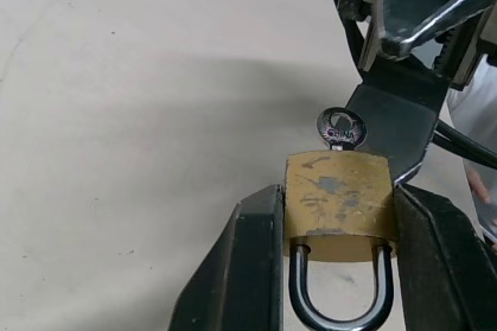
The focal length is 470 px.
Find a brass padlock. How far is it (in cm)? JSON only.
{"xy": [339, 198], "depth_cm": 9.6}
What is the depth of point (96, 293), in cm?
14.9
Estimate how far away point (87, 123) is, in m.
0.201
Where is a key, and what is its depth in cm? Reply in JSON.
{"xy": [342, 128], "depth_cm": 11.6}
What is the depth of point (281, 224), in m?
0.083
